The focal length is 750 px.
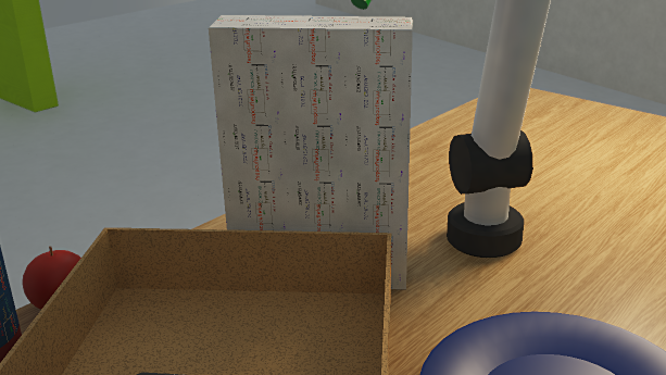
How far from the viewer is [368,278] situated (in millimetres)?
795

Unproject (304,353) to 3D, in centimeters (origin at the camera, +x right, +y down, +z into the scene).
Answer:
(-2.6, 15.7, 71.2)

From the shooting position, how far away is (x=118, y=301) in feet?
2.63

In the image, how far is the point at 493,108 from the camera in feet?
2.60

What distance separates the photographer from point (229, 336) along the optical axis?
29.15 inches

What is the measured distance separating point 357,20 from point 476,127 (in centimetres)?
18.9

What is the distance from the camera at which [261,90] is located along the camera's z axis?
28.74 inches

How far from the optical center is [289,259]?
79.2cm

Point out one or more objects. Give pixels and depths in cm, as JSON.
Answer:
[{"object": "box", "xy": [315, 124], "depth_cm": 74.0}]

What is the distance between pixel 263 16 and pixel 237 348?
32.4 centimetres

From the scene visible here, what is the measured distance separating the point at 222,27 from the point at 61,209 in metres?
2.11

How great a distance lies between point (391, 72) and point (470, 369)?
28.5cm

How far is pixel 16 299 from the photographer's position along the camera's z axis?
2130 millimetres

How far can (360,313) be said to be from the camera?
76.9 cm

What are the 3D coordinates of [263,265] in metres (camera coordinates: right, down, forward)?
(-0.073, 0.083, 0.799)
